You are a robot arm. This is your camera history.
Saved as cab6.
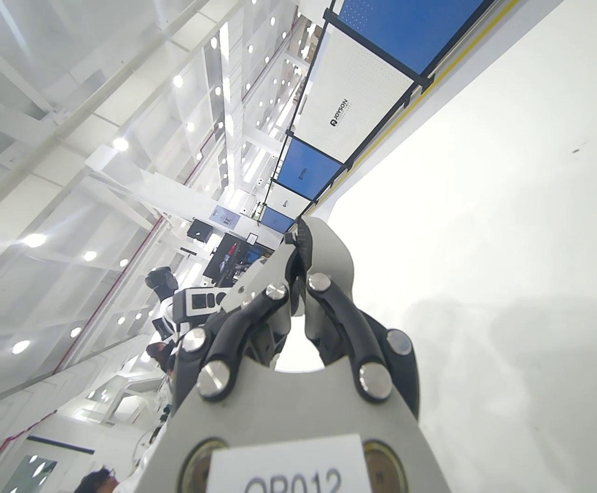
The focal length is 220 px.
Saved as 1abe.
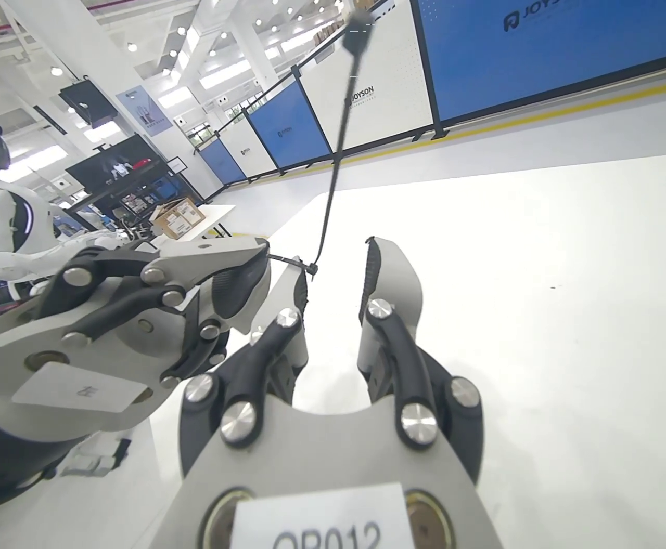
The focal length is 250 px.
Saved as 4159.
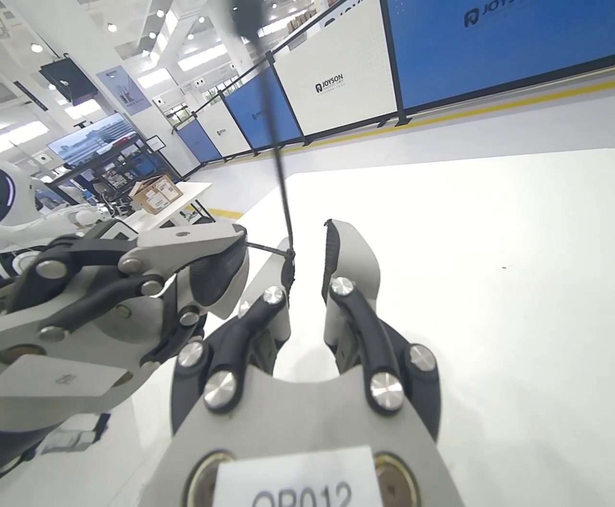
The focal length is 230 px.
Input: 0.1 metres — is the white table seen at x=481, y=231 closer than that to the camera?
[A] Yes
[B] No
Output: [B]
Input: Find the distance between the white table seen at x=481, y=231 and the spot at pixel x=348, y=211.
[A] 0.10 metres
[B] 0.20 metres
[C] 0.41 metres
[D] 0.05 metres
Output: [B]
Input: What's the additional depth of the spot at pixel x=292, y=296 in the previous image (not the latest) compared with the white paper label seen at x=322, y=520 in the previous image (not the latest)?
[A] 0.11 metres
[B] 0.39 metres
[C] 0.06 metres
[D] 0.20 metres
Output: [C]
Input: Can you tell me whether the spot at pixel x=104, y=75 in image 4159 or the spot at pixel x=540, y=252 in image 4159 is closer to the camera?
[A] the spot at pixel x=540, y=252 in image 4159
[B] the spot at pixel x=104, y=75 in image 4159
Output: [A]
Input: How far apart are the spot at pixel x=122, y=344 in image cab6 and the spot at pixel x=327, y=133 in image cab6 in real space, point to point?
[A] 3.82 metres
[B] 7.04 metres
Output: [B]
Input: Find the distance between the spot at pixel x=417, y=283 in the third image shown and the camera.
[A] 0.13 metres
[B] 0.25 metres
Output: [B]
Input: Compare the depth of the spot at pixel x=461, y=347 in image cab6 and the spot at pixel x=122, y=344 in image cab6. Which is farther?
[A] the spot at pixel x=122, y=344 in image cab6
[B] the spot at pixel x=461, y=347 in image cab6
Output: [A]
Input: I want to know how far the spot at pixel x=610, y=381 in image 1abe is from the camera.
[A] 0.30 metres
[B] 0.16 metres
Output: [B]
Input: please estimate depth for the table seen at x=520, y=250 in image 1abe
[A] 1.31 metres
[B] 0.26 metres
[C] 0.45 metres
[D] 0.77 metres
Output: [B]
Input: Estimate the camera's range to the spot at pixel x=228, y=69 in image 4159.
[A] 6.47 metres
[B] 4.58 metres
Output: [B]
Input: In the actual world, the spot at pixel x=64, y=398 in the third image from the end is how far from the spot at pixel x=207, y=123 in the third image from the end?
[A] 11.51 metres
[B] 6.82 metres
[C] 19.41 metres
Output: [B]
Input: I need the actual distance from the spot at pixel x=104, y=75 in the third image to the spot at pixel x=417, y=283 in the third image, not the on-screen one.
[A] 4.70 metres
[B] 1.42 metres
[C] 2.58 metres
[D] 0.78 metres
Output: [A]
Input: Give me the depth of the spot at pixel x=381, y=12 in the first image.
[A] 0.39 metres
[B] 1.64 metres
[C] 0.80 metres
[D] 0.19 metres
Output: [B]
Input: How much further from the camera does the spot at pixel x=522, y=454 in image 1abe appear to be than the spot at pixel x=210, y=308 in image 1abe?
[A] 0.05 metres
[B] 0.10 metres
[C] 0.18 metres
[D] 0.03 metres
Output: [D]
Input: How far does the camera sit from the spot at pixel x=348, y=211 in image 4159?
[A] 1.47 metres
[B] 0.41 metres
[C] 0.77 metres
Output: [B]
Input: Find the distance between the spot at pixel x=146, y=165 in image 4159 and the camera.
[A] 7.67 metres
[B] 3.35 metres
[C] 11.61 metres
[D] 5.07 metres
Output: [B]
